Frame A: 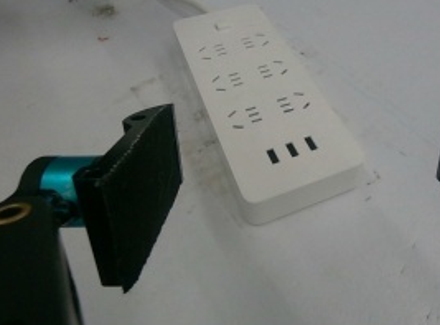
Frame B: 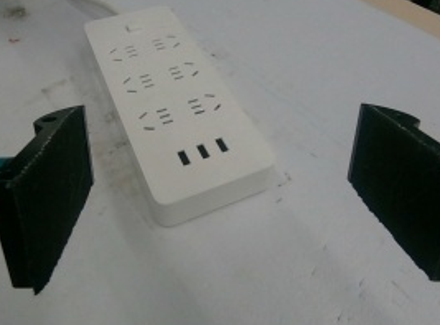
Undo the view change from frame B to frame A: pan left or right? right
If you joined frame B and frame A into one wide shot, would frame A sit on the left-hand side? yes
